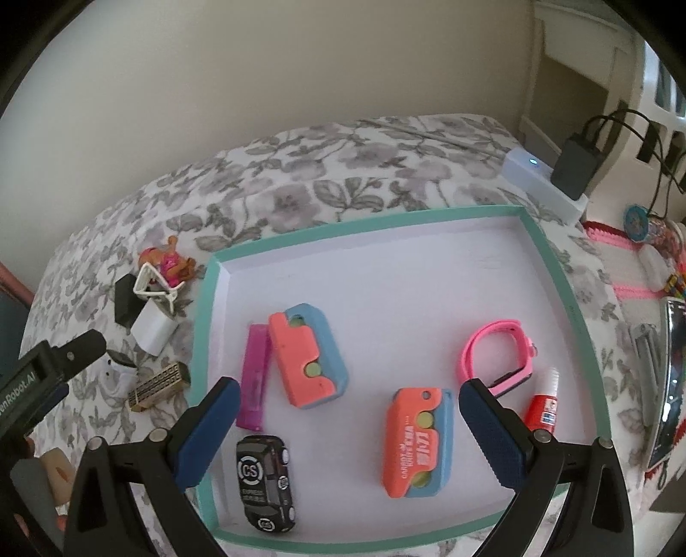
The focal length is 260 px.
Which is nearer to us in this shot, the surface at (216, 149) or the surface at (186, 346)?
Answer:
the surface at (186, 346)
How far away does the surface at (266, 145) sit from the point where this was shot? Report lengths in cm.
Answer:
approx. 34.3 cm
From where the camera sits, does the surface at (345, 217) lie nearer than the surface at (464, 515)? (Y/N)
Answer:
N
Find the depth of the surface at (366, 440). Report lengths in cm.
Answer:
approx. 15.4 cm
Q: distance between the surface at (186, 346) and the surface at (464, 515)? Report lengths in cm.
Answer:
approx. 26.0 cm
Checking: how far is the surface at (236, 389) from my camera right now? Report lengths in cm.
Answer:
approx. 9.8 cm
